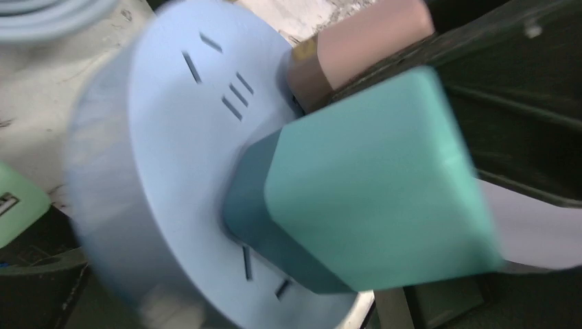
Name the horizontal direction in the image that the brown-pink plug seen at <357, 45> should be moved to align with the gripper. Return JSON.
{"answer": "left"}
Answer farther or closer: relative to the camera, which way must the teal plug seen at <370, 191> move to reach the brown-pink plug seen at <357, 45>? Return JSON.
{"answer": "farther"}
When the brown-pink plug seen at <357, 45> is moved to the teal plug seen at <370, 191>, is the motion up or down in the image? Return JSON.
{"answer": "down"}
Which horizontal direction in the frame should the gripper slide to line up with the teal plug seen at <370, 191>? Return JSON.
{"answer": "right"}
